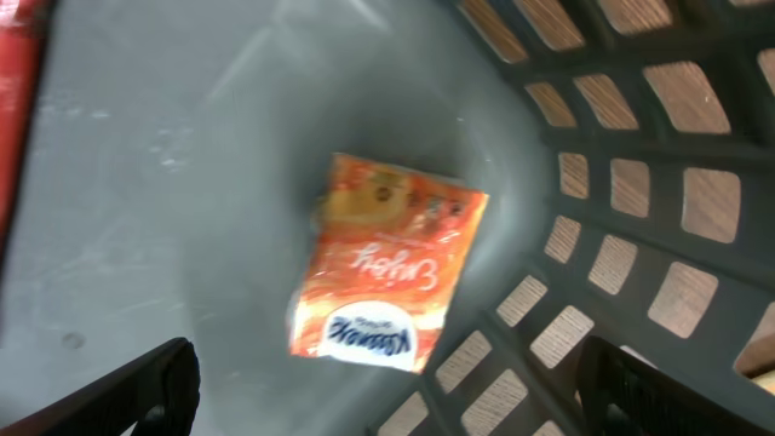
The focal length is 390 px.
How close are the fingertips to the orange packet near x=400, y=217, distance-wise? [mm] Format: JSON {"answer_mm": 48}
